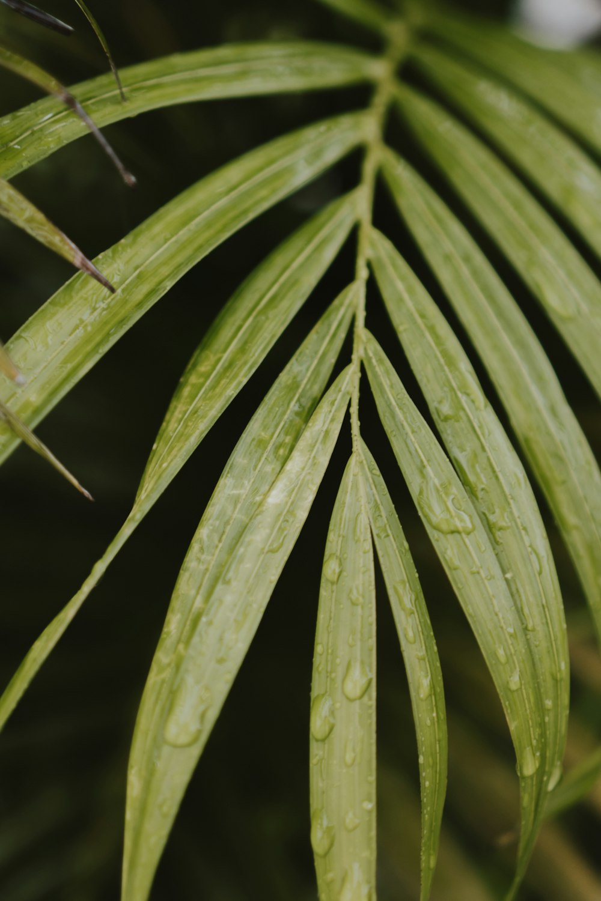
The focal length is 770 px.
Tell me if the yellow-green leaflet at (488, 488) would slide into a 32 millimeters opening without touching the sides. Return a boolean.
Answer: true
Planning a pinch grasp on the water droplet at (186, 713): how wide is it (millimetres)? Roughly is fine. Just the number.
Answer: 8
When you look at this photo, can you tell me which of the two, the water droplet at (186, 713) or the yellow-green leaflet at (488, 488), is positioned farther away from the camera that took it?
Answer: yellow-green leaflet
Along the viewing direction, how far away is the curved leaf blade at (223, 542) (millimetres)? Roughly is fine. Just the number.
Answer: 194
Determine the distance from the curved leaf blade at (223, 542) to the water droplet at (186, 713). Measure in millimetres. Roughly is fine. Just the number.
Answer: 42
What's your best estimate of how long the curved leaf blade at (223, 542) is (millimetres)? Roughly is fine. Just the number.
Answer: 160
Guess the length of the water droplet at (186, 713). Measure in millimetres. Roughly is fine. Just the number.
Answer: 16
